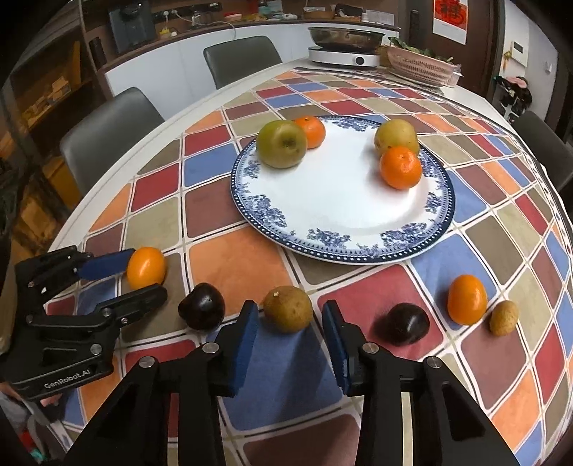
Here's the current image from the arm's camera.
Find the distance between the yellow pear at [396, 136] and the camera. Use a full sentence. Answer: The z-distance from the camera to the yellow pear at [396, 136] is 17.4 centimetres.
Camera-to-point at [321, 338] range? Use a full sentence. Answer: The depth of the point at [321, 338] is 12.3 centimetres.
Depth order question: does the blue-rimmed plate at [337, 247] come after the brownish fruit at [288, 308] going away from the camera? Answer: yes
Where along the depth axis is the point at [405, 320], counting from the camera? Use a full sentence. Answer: The camera sees the point at [405, 320] at a depth of 10.3 centimetres.
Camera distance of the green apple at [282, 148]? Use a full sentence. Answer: From the lens, the green apple at [282, 148] is about 18.1 centimetres away.
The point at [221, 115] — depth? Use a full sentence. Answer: The distance from the camera to the point at [221, 115] is 31.9 centimetres.
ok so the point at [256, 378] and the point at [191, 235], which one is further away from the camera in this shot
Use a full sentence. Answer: Of the point at [256, 378] and the point at [191, 235], the one sitting further away is the point at [191, 235].
